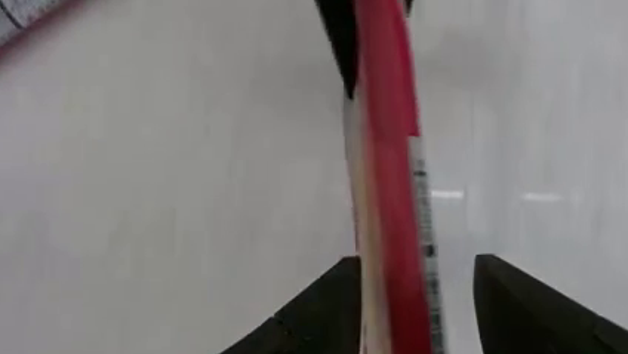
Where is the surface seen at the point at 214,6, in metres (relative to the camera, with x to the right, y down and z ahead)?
(-0.052, -0.091, 0.266)

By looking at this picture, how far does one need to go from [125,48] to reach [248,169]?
0.09m

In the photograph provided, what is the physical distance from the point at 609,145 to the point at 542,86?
4.5 cm

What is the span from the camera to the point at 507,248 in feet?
0.77

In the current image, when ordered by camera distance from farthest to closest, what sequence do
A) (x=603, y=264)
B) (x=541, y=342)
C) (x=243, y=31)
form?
(x=243, y=31) → (x=603, y=264) → (x=541, y=342)

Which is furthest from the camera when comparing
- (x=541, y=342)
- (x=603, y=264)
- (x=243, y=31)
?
(x=243, y=31)

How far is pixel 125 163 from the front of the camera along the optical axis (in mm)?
265

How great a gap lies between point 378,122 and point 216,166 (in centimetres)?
16.2

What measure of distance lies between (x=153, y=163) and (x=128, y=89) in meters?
0.04

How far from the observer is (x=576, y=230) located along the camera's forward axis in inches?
9.00

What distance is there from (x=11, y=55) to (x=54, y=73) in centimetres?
2.6

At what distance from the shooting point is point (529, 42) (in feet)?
0.79

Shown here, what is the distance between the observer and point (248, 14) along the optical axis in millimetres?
263

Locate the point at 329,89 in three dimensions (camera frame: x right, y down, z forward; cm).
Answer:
(0.9, -4.5, 25.3)

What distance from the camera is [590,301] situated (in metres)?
0.23

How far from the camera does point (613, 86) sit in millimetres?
232

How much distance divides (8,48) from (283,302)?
0.20m

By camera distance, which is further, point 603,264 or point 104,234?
point 104,234

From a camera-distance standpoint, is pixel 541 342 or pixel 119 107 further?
pixel 119 107

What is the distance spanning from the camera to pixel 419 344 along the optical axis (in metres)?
0.09

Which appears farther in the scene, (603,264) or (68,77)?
(68,77)

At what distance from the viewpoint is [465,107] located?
0.794ft

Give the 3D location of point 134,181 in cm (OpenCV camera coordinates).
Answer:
(-9.4, 0.3, 26.4)
